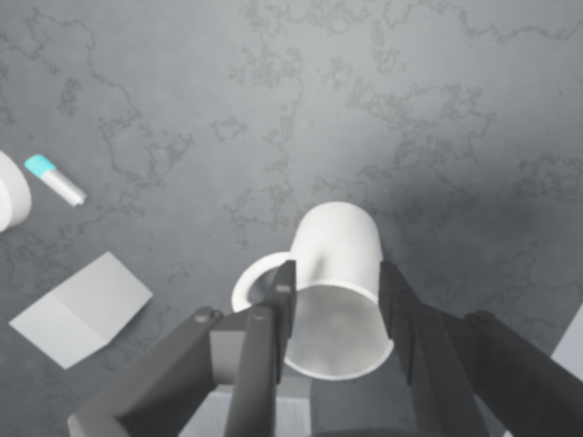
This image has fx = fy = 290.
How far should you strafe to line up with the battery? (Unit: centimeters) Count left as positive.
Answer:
23.6
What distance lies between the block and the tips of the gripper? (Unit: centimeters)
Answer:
25.4
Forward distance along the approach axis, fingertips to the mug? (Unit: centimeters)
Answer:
9.7
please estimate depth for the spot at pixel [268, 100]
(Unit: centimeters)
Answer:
22.8
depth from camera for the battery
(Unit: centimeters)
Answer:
25.5
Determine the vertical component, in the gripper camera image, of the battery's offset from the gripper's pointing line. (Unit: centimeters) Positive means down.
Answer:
-1.6
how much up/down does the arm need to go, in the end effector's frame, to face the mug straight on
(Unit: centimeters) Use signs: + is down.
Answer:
7.9
